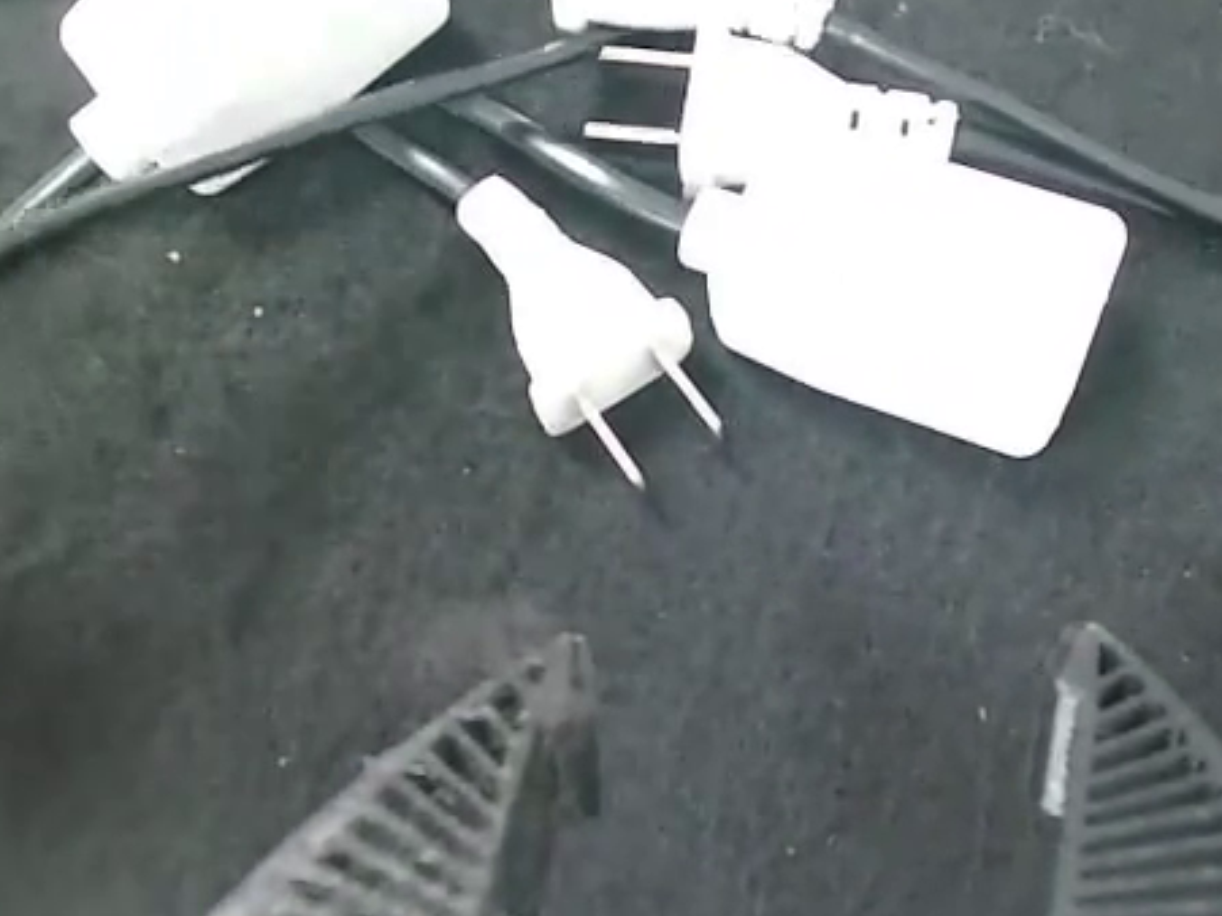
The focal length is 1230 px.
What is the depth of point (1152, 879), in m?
0.096
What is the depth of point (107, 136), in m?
0.179
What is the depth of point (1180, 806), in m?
0.103
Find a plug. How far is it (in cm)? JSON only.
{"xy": [594, 331], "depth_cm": 17.0}
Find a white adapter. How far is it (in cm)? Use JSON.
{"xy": [925, 291], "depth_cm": 16.0}
